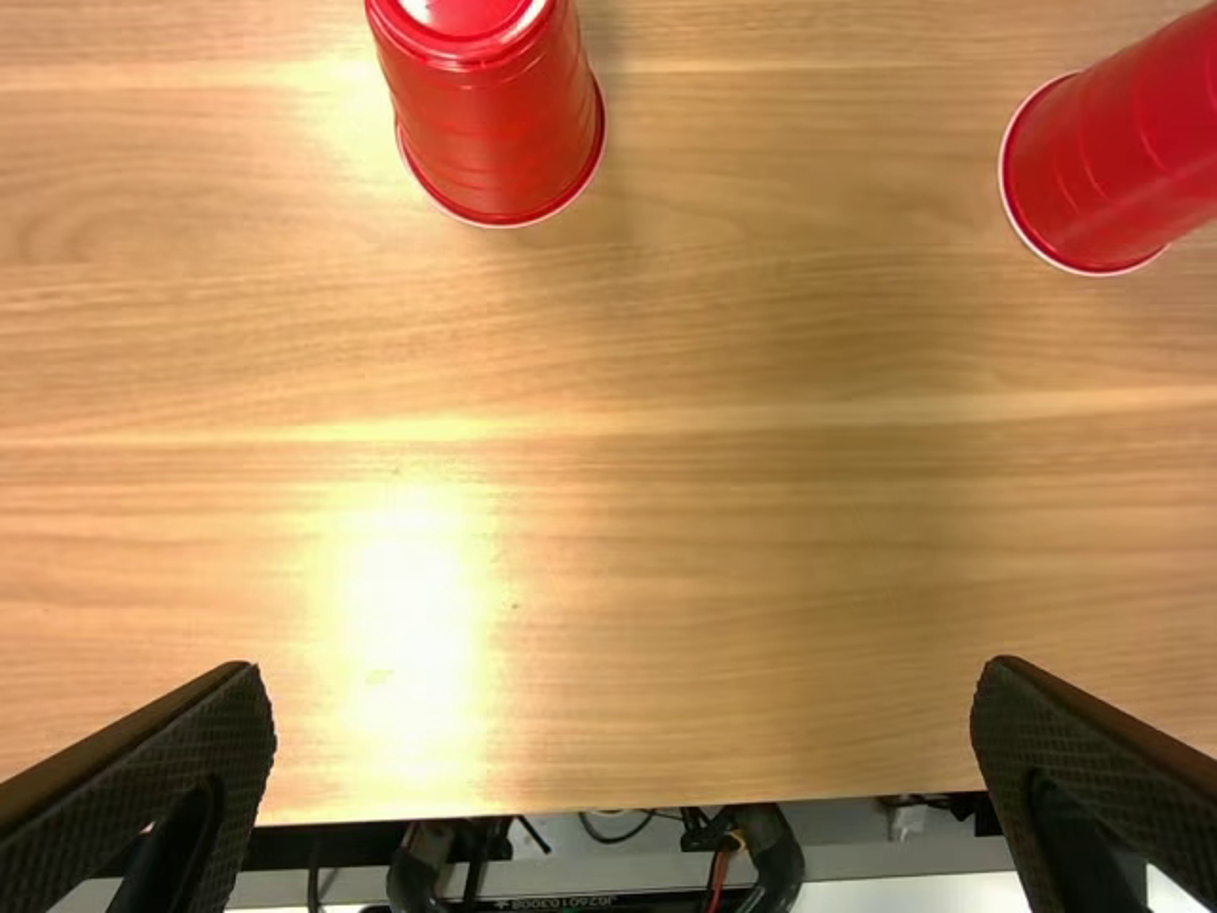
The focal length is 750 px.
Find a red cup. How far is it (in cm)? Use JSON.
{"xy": [1109, 151], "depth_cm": 29.3}
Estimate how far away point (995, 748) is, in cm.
7.8
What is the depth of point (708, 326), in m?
0.34
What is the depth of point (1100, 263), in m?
0.34
